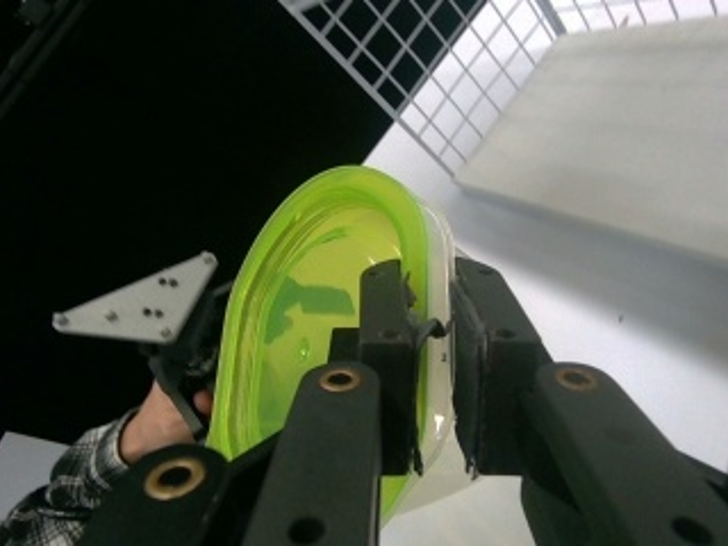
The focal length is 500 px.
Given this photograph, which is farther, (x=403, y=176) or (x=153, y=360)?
(x=403, y=176)

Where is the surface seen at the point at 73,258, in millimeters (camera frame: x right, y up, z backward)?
(-632, 32, -1100)

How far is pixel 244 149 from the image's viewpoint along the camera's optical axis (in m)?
1.154

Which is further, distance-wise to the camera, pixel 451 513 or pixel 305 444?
pixel 451 513

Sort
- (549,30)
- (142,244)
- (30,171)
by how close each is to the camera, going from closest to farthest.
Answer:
(549,30), (30,171), (142,244)

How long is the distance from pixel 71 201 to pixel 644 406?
1134 millimetres

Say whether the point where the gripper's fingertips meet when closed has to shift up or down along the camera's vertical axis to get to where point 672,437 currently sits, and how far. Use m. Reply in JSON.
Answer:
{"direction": "down", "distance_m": 0.066}

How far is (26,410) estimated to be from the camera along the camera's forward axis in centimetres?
119.6

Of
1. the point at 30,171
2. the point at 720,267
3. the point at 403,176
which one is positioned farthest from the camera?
the point at 30,171

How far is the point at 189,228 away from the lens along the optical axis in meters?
1.172

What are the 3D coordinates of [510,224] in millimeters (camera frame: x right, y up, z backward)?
(105, 35, -348)

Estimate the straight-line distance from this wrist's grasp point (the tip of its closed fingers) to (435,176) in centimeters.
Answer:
35.4

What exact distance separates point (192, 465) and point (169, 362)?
0.268 meters

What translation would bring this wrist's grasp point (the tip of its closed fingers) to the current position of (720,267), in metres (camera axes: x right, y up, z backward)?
(0.158, 0.009, -0.118)

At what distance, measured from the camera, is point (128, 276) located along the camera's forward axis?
1158 mm

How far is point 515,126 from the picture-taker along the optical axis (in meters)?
0.377

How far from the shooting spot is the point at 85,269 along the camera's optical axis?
1117 mm

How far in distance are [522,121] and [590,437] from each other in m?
0.355

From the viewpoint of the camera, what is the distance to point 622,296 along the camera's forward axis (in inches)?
10.21

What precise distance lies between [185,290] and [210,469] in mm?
262

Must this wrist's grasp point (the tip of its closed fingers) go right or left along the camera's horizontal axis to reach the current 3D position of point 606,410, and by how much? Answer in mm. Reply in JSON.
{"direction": "right", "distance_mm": 19}

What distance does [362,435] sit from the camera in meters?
0.064

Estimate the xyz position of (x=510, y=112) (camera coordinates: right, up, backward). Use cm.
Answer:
(11.8, 12.9, -39.2)

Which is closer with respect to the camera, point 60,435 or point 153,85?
point 153,85

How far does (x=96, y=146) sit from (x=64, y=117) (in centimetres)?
7.5

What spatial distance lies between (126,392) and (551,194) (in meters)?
1.237

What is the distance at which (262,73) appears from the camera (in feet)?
3.649
